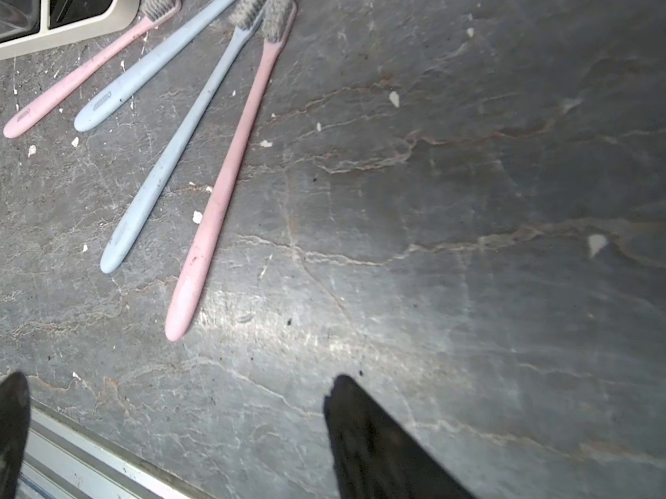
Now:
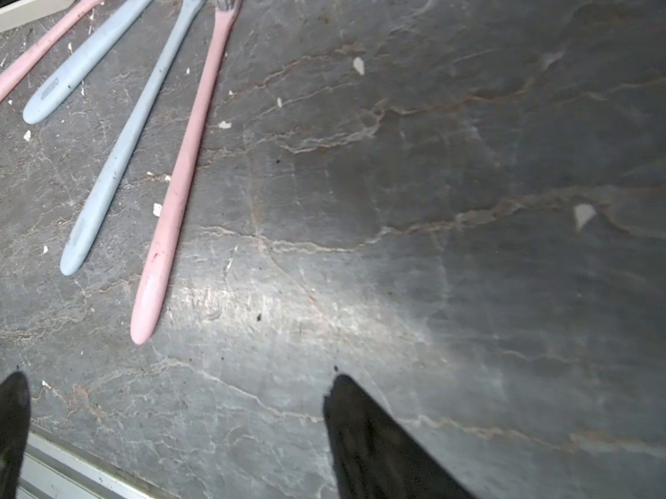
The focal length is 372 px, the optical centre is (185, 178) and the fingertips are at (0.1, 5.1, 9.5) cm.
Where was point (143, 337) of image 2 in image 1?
[177, 335]
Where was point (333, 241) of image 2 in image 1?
[363, 255]
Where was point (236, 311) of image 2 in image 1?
[267, 315]
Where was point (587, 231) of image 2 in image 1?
[600, 259]
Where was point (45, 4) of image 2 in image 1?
[104, 25]
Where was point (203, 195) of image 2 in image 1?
[242, 206]
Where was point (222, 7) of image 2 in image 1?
[271, 40]
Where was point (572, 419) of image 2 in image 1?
[582, 430]
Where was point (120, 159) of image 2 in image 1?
[164, 169]
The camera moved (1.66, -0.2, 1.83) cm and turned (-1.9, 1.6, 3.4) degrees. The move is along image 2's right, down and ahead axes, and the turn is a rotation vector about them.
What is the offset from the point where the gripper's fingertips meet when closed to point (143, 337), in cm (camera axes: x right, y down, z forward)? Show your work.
Match in image 1: (177, 335)
Lens distortion: small
Corrected for the turn = (177, 335) rotated by (1.9, -1.6, -3.4) degrees = (176, 321)
Disparity in x = 176 - 143 = 33 px
Pixels from centre = 176 - 185 = -9 px
Depth = (focal length × move right - pixels from centre × move ahead) / disparity = (372 × 1.66 - (-9) × 1.83) / 33 = (617.52 - (-16.47)) / 33 = 633.99 / 33 = 19.2 cm
Right of the camera ≈ -2.1 cm
Down from the camera ≈ 7.7 cm
Offset = (right, down, depth) - fingertips = (-2.1, 7.7, 19.2) - (0.1, 5.1, 9.5) = (-2.2, 2.6, 9.7) cm
If I closed now, would that point be between the fingertips? no
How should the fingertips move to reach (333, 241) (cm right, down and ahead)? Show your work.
Match in image 1: (363, 255)
Lens distortion: small
Corrected for the turn = (363, 255) rotated by (1.9, -1.6, -3.4) degrees = (353, 231)
Disparity in x = 353 - 333 = 20 px
Pixels from centre = 353 - 185 = 168 px
Depth = (focal length × move right - pixels from centre × move ahead) / disparity = (372 × 1.66 - 168 × 1.83) / 20 = (617.52 - 307.44) / 20 = 310.08 / 20 = 15.5 cm
Right of the camera ≈ 6.3 cm
Down from the camera ≈ 2.5 cm
Offset = (right, down, depth) - fingertips = (6.3, 2.5, 15.5) - (0.1, 5.1, 9.5) = (6.2, -2.6, 6.0) cm
If I closed now, would that point be between the fingertips? no
